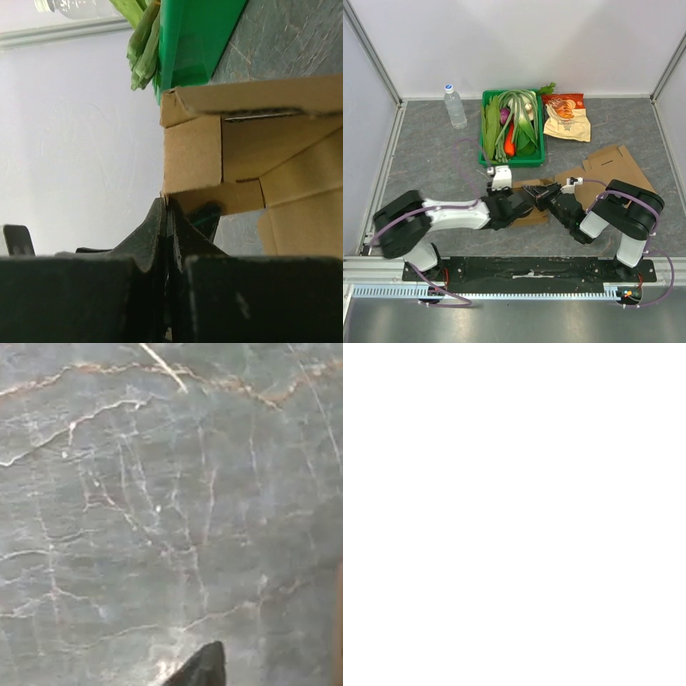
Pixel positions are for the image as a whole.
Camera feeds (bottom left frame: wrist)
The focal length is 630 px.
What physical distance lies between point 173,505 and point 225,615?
0.130ft

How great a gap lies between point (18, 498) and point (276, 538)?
86mm

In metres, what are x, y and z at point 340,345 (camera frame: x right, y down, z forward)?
(0.056, -0.056, 0.207)

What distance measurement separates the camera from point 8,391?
22.9 centimetres

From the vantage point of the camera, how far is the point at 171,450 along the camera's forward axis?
8.30 inches

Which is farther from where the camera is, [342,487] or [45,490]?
[45,490]

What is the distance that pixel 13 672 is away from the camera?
20.4 cm

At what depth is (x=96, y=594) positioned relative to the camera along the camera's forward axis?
0.20 m

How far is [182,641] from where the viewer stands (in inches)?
7.65

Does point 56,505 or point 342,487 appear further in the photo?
point 56,505

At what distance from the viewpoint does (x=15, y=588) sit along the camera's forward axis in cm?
21.1

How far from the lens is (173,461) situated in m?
0.21

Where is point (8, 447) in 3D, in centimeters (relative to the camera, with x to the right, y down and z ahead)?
(-5.2, -2.1, 22.4)

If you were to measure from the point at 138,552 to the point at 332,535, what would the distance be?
0.06 meters

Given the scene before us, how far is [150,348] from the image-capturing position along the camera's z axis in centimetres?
22.2

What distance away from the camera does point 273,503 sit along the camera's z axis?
0.20 meters

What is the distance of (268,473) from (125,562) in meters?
0.05

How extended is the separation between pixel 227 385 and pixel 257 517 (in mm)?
46

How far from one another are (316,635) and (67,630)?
0.08 metres

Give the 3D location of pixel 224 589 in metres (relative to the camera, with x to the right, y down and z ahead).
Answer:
(0.016, 0.023, 0.195)
